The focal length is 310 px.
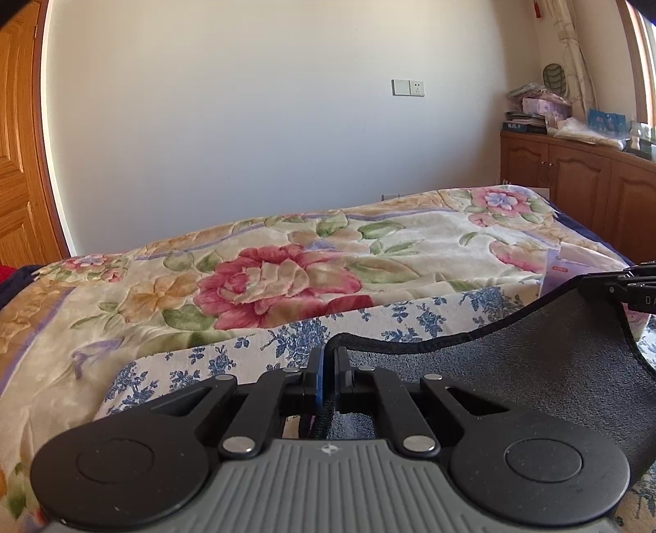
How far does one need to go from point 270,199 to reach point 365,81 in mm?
759

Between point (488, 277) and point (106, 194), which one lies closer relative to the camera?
point (488, 277)

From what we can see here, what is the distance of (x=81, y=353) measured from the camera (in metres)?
0.328

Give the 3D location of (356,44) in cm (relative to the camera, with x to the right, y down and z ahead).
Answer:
(12.2, -115.2, 113.4)

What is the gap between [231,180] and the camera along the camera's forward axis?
1352mm

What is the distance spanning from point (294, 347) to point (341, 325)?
5.8 centimetres

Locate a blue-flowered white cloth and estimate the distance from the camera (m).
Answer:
[254, 349], 0.312 m

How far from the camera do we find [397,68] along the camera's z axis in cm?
121.6

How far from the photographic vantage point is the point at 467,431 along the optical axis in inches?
2.42

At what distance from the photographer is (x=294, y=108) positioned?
1.250 meters

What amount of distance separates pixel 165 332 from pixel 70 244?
61.71 inches

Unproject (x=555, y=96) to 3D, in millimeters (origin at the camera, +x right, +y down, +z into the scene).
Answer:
(1180, -987, 1041)

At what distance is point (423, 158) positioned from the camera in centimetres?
146.1

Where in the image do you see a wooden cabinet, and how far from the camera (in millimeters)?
(574, 181), 1006 millimeters

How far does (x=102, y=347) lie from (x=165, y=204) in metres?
1.212

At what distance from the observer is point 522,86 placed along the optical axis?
1169mm

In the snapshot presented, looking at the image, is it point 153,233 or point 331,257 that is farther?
point 153,233

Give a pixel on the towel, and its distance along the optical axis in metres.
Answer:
(513,369), 0.194 metres

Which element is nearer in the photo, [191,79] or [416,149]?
[191,79]

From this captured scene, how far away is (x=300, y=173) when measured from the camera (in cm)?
139.9

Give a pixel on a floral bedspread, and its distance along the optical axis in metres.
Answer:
(287, 271), 0.515 metres
